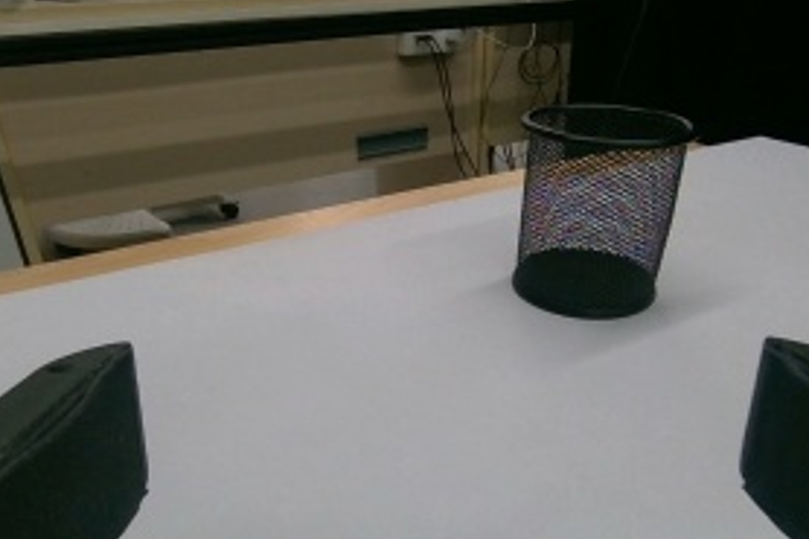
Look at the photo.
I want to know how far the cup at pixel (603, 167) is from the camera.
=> Approximately 31 centimetres.
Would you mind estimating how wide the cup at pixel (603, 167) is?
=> 8 centimetres
